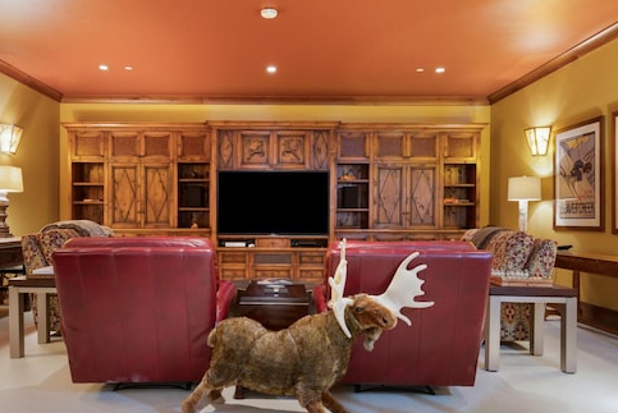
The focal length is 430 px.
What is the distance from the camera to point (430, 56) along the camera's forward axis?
489 centimetres

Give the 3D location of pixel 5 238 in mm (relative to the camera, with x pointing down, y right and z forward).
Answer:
(324, -3076, 4198)

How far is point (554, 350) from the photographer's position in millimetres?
3308

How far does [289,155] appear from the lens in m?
6.00

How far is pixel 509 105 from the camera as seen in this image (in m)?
6.15

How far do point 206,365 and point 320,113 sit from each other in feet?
16.1

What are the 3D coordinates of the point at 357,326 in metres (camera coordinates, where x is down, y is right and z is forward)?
(0.51, 0.20, 1.83)

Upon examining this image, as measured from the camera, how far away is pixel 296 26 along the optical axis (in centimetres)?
400

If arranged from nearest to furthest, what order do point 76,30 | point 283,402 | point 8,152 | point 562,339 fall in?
point 283,402
point 562,339
point 76,30
point 8,152

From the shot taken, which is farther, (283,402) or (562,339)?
(562,339)

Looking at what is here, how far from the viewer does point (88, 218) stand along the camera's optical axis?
20.1ft

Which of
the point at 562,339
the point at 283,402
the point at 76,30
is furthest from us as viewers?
the point at 76,30

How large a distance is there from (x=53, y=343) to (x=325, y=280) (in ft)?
7.54

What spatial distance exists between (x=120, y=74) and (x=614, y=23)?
522 cm

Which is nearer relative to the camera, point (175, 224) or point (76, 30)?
point (76, 30)

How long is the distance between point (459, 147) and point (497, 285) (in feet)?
12.4

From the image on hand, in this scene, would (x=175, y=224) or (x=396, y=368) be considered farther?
(x=175, y=224)

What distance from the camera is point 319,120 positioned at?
249 inches

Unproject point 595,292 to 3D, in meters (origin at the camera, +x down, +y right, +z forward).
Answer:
(0.84, 2.77, 4.37)

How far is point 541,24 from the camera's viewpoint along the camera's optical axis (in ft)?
13.5

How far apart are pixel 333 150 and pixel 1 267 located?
405 centimetres

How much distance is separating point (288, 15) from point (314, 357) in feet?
9.86

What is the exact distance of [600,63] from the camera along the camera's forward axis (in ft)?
14.7
